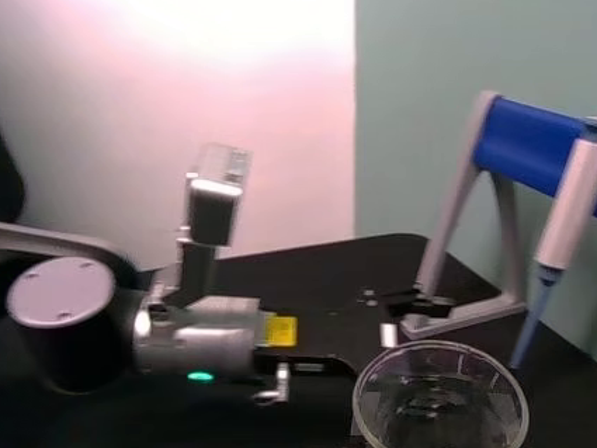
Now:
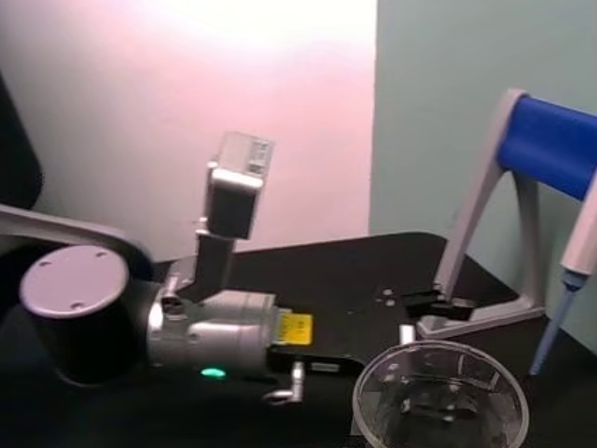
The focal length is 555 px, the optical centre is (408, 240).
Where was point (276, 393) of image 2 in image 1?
[262, 394]
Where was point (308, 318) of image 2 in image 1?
[292, 320]
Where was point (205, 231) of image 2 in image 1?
[188, 239]
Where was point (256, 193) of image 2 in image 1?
[235, 201]
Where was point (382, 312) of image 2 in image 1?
[364, 312]
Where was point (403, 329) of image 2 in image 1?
[385, 328]
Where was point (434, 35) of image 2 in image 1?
[411, 40]
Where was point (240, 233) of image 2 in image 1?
[222, 241]
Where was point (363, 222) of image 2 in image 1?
[347, 225]
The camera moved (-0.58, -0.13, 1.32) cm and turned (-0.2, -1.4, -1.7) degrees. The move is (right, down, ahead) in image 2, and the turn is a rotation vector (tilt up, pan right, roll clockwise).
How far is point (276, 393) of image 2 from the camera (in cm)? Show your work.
Match in image 1: (262, 394)
Lens distortion: small
Without the rotation = (262, 394) rotated by (0.2, 1.4, 1.7) degrees = (272, 387)
Shift in y = 387 - 393 = -6 px, too small to triangulate
Estimated depth ≈ 35.7 cm
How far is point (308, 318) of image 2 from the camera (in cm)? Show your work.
Match in image 1: (292, 320)
Lens distortion: small
Without the rotation = (292, 320) rotated by (0.2, 1.4, 1.7) degrees = (304, 314)
Shift in x = 304 - 308 = -4 px, too small to triangulate
Estimated depth ≈ 38.4 cm
